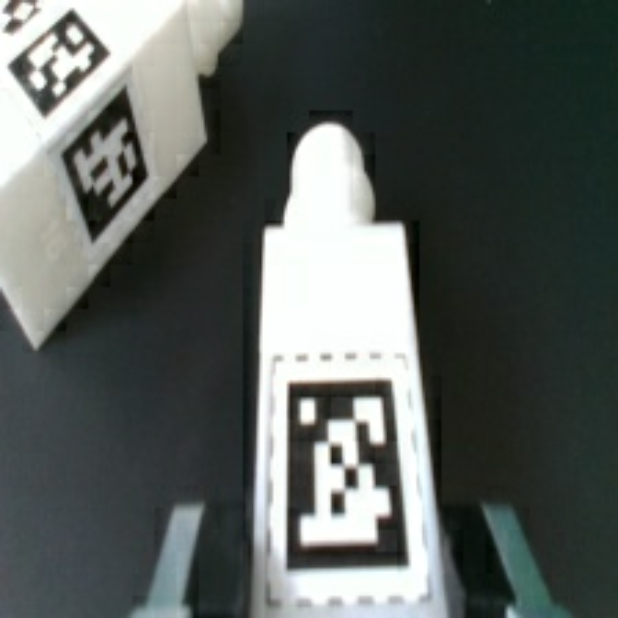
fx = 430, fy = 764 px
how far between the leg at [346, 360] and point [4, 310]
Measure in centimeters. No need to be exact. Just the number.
11

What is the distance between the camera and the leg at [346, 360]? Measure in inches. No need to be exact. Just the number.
3

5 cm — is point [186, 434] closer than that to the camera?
nope

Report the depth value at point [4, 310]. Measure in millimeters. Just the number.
128

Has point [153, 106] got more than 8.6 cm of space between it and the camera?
yep

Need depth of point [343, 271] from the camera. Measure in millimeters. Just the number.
81

